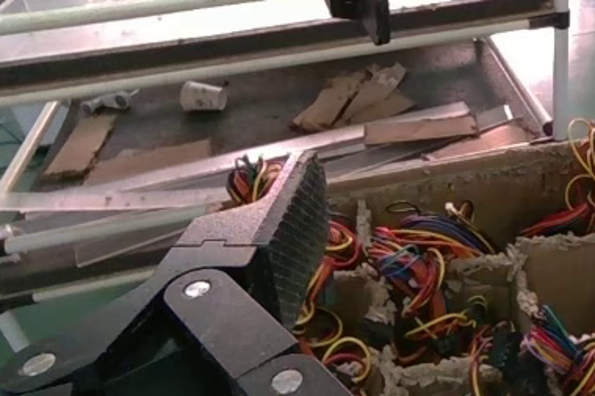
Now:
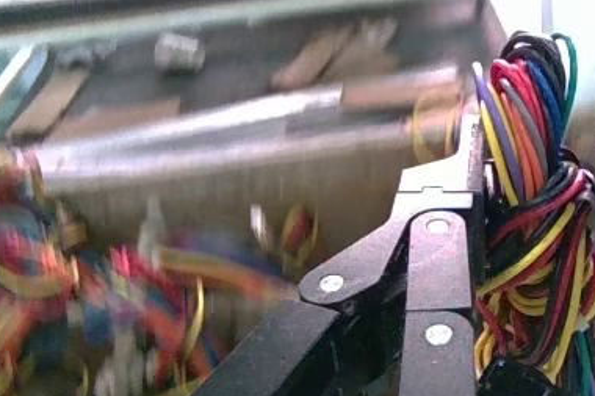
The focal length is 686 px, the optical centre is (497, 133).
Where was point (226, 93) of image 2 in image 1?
[252, 133]
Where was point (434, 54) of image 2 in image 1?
[441, 94]
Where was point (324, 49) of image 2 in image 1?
[340, 92]
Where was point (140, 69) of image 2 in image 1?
[165, 112]
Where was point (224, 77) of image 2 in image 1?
[247, 119]
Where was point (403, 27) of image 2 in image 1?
[409, 72]
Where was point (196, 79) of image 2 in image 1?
[220, 121]
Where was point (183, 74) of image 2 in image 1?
[208, 115]
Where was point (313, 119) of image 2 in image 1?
[339, 154]
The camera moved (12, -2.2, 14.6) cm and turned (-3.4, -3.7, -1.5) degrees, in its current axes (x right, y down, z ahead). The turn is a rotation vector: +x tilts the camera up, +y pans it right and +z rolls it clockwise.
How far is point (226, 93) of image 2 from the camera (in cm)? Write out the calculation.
In image 1: (252, 133)
Lens distortion: small
With the camera's turn undone = (252, 133) rotated by (3.4, 3.7, 1.5) degrees = (301, 87)
Shift in x = 301 − 226 = 75 px
Pixels from centre = 301 − 497 = -196 px
Depth = (focal length × move right − pixels from centre × move ahead) / shift = (686 × 12 − (-196) × 14.6) / 75 = (8232 − (-2861.6)) / 75 = 11093.6 / 75 = 147.9 cm
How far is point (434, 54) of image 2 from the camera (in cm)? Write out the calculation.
In image 1: (441, 94)
Lens distortion: small
With the camera's turn undone = (441, 94) rotated by (3.4, 3.7, 1.5) degrees = (487, 52)
Shift in x = 487 − 434 = 53 px
Pixels from centre = 487 − 497 = -10 px
Depth = (focal length × move right − pixels from centre × move ahead) / shift = (686 × 12 − (-10) × 14.6) / 53 = (8232 − (-146)) / 53 = 8378 / 53 = 158.1 cm
